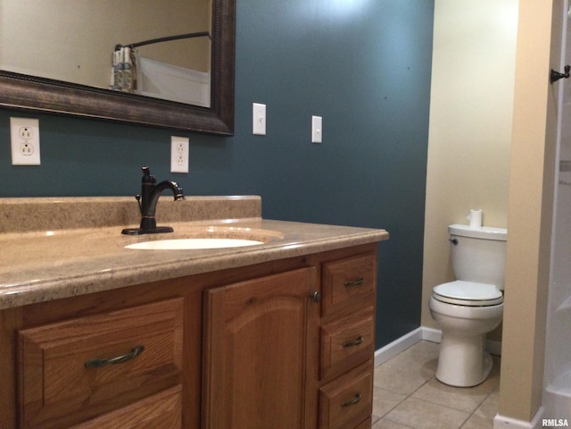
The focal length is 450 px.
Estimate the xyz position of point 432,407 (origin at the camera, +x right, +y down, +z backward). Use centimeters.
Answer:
(69, 91, -213)

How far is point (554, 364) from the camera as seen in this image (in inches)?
83.6

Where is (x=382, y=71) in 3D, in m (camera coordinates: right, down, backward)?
(0.53, -0.78, -2.50)

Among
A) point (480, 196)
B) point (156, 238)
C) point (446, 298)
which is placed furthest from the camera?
point (480, 196)

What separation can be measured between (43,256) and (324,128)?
150cm

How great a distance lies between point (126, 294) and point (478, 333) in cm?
208

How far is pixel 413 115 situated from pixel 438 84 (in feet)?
1.15

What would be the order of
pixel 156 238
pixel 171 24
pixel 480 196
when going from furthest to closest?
1. pixel 480 196
2. pixel 171 24
3. pixel 156 238

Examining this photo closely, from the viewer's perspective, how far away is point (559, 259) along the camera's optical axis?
2145mm

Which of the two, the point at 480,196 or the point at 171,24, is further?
the point at 480,196

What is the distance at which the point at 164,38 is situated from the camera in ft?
4.73

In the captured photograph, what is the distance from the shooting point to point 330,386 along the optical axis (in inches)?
48.6

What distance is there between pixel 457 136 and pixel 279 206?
1583mm

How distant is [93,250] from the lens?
0.91 meters

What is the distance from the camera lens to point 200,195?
1.57m

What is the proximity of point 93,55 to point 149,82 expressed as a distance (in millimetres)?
186

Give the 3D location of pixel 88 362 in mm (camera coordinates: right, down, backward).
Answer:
(-304, 228, -701)

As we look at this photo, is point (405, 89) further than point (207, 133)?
Yes

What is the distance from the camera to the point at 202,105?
155 centimetres

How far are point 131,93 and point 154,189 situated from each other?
31 cm

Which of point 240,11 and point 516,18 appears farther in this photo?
point 516,18

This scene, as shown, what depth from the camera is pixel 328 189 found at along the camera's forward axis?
2.16 meters

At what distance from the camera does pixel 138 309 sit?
0.77 m
